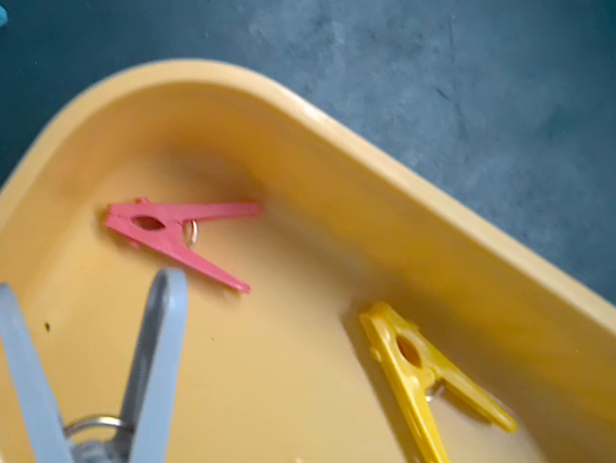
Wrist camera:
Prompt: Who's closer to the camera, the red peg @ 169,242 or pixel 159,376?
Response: pixel 159,376

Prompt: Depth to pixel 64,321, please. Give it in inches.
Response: 7.5 inches

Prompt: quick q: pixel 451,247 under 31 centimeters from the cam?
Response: yes

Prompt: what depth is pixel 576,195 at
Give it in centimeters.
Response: 24.9 centimeters

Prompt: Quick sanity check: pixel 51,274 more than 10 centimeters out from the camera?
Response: yes

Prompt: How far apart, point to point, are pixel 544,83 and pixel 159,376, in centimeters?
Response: 20.2 centimeters

